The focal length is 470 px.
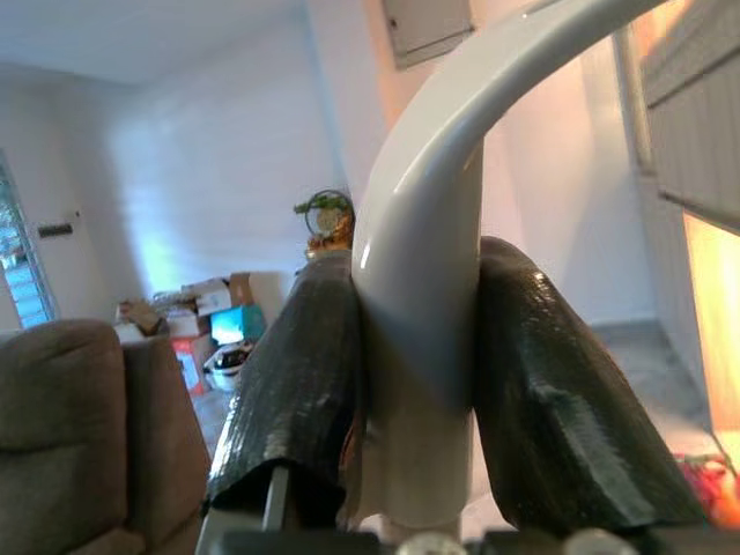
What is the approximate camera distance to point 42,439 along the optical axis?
82.1cm

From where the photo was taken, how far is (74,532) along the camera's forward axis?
2.623ft

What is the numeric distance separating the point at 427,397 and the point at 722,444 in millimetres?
1611

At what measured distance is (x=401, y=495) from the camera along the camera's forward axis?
0.294 ft

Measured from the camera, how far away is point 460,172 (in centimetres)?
6.3

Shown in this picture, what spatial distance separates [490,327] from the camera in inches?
2.74

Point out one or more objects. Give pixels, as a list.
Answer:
- cardboard boxes (204,309)

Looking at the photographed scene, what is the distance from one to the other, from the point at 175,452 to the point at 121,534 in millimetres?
156

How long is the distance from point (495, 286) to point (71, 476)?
0.99m

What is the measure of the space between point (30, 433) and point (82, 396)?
4.18 inches

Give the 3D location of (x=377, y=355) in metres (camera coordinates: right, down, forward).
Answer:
(0.001, 0.014, 0.074)

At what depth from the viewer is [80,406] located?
0.83 m

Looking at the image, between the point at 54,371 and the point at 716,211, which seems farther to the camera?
the point at 716,211

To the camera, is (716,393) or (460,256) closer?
(460,256)

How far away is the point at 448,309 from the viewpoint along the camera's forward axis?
0.230 ft

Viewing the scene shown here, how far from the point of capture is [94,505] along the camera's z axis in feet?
2.68

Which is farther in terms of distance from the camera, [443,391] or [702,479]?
[702,479]

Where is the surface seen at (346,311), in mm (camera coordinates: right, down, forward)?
(-4, 6, 69)
